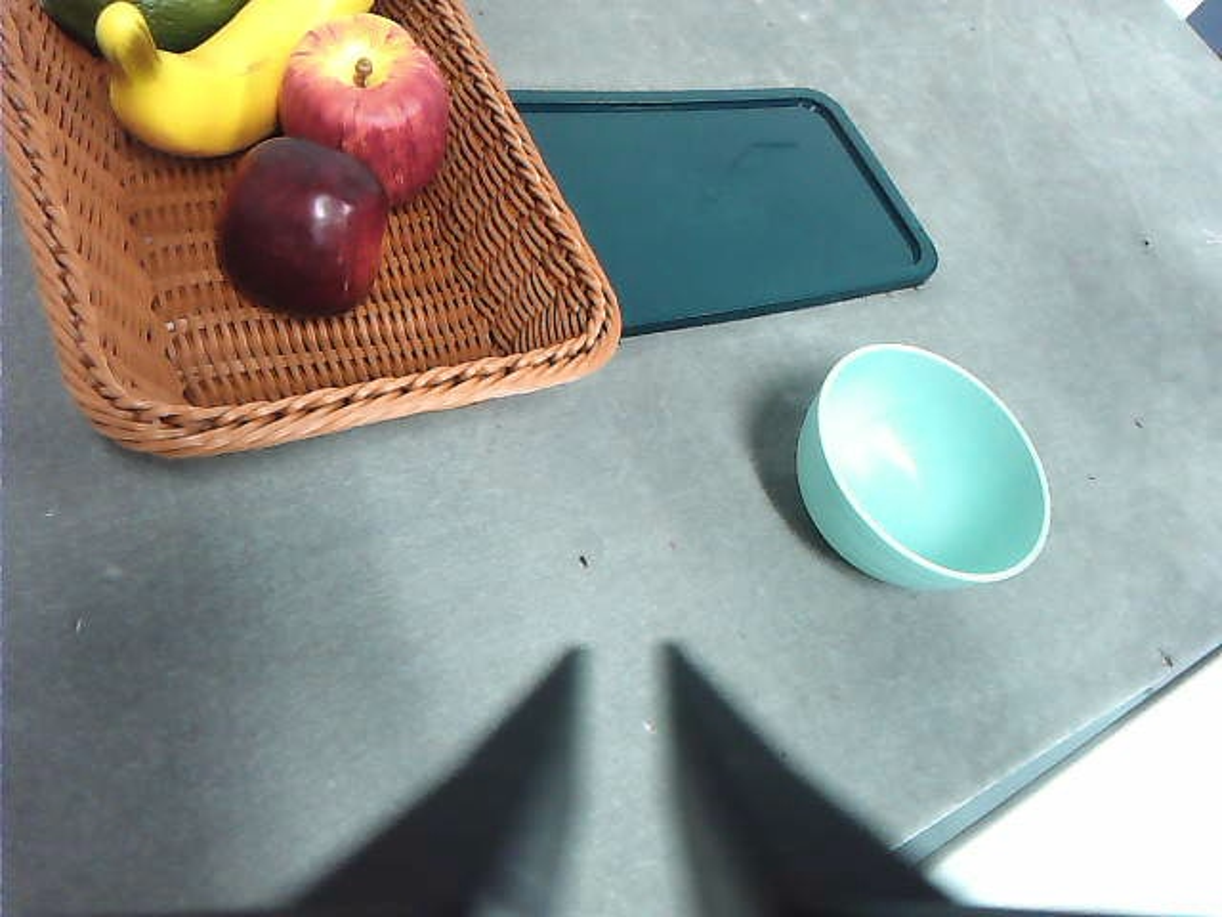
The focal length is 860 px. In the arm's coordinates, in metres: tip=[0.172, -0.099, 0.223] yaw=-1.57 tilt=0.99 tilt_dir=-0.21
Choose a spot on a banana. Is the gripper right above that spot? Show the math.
Banana: pixel (220, 75)
Spot straight below the gripper: (439, 893)
Offset right in the picture ≈ -0.128 m
Offset up in the picture ≈ 0.274 m
Picture right, in the arm's axes = (cos(yaw), sin(yaw)) = (cos(-1.57), sin(-1.57)) = (0.001, -1.000)
Picture up, in the arm's axes = (-sin(yaw), cos(yaw)) = (1.000, 0.001)
Move = offset right × picture right + offset up × picture up = -0.128 × (0.001, -1.000) + 0.274 × (1.000, 0.001) = (0.274, 0.128) m
New position = tip + move = (0.172, -0.099) + (0.274, 0.128) = (0.446, 0.029) m
Distance to move = √(0.274² + 0.128²) = 0.302 m
Lined up (within 0.02 m)? 0.302 ≥ 0.02, so no
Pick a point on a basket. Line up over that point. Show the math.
Basket: pixel (535, 325)
Spot straight below the gripper: (439, 893)
Offset right in the picture ≈ 0.010 m
Offset up in the picture ≈ 0.214 m
Picture right, in the arm's axes = (cos(yaw), sin(yaw)) = (cos(-1.57), sin(-1.57)) = (0.001, -1.000)
Picture up, in the arm's axes = (-sin(yaw), cos(yaw)) = (1.000, 0.001)
Move = offset right × picture right + offset up × picture up = 0.010 × (0.001, -1.000) + 0.214 × (1.000, 0.001) = (0.214, -0.010) m
New position = tip + move = (0.172, -0.099) + (0.214, -0.010) = (0.386, -0.109) m
Distance to move = √(0.214² + (-0.010)²) = 0.214 m
Lined up before moving (within 0.02 m)? 0.214 ≥ 0.02, so no
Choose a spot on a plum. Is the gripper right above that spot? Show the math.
Plum: pixel (306, 222)
Spot straight below the gripper: (439, 893)
Offset right in the picture ≈ -0.083 m
Offset up in the picture ≈ 0.207 m
Picture right, in the arm's axes = (cos(yaw), sin(yaw)) = (cos(-1.57), sin(-1.57)) = (0.001, -1.000)
Picture up, in the arm's axes = (-sin(yaw), cos(yaw)) = (1.000, 0.001)
Move = offset right × picture right + offset up × picture up = -0.083 × (0.001, -1.000) + 0.207 × (1.000, 0.001) = (0.207, 0.083) m
New position = tip + move = (0.172, -0.099) + (0.207, 0.083) = (0.379, -0.016) m
Distance to move = √(0.207² + 0.083²) = 0.223 m
Lined up (within 0.02 m)? 0.223 ≥ 0.02, so no
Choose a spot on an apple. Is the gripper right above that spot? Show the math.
Apple: pixel (367, 100)
Spot straight below the gripper: (439, 893)
Offset right in the picture ≈ -0.071 m
Offset up in the picture ≈ 0.267 m
Picture right, in the arm's axes = (cos(yaw), sin(yaw)) = (cos(-1.57), sin(-1.57)) = (0.001, -1.000)
Picture up, in the arm's axes = (-sin(yaw), cos(yaw)) = (1.000, 0.001)
Move = offset right × picture right + offset up × picture up = -0.071 × (0.001, -1.000) + 0.267 × (1.000, 0.001) = (0.267, 0.071) m
New position = tip + move = (0.172, -0.099) + (0.267, 0.071) = (0.439, -0.028) m
Distance to move = √(0.267² + 0.071²) = 0.276 m
Lined up (within 0.02 m)? 0.276 ≥ 0.02, so no
